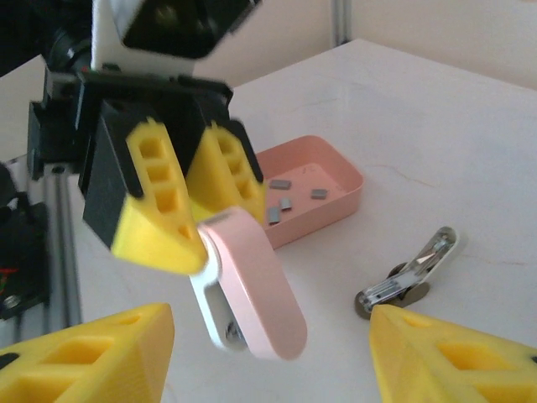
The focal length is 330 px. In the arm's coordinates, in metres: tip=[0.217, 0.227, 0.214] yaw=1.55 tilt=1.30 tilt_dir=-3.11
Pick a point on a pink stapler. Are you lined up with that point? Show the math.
Pink stapler: pixel (250, 310)
Spot straight below the gripper: below the picture
Offset right in the picture ≈ -0.012 m
Offset up in the picture ≈ 0.018 m
Picture right, in the arm's axes = (cos(yaw), sin(yaw)) = (cos(1.55), sin(1.55)) = (0.021, 1.000)
Picture up, in the arm's axes = (-sin(yaw), cos(yaw)) = (-1.000, 0.021)
Move = offset right × picture right + offset up × picture up = -0.012 × (0.021, 1.000) + 0.018 × (-1.000, 0.021) = (-0.018, -0.012) m
Target = tip + move = (0.217, 0.227) + (-0.018, -0.012) = (0.199, 0.215) m
Length of the move = √((-0.018)² + (-0.012)²) = 0.022 m
Lined up (within 0.02 m)? 0.022 ≥ 0.02, so no
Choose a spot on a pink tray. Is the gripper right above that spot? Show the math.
Pink tray: pixel (306, 161)
Spot straight below the gripper: below the picture
Offset right in the picture ≈ 0.019 m
Offset up in the picture ≈ 0.337 m
Picture right, in the arm's axes = (cos(yaw), sin(yaw)) = (cos(1.55), sin(1.55)) = (0.021, 1.000)
Picture up, in the arm's axes = (-sin(yaw), cos(yaw)) = (-1.000, 0.021)
Move = offset right × picture right + offset up × picture up = 0.019 × (0.021, 1.000) + 0.337 × (-1.000, 0.021) = (-0.337, 0.026) m
Target = tip + move = (0.217, 0.227) + (-0.337, 0.026) = (-0.120, 0.253) m
Length of the move = √((-0.337)² + 0.026²) = 0.338 m
Lined up (within 0.02 m)? 0.338 ≥ 0.02, so no
